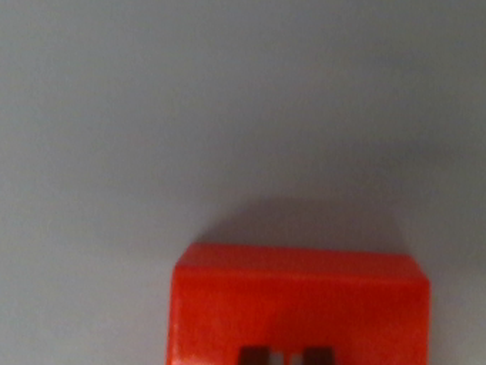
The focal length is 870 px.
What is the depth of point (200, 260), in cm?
15.4
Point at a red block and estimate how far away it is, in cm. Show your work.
Pixel: (288, 300)
Edges: (170, 327), (426, 337)
Size in the image = sqrt((426 - 170)**2 + (337 - 327)**2) = 256 px
Actual size ~ 4.3 cm
Distance = focal length * actual size / size in the image = 870 * 4.3 / 256 = 14.6 cm
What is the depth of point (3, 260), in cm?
16.8
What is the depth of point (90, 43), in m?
0.167
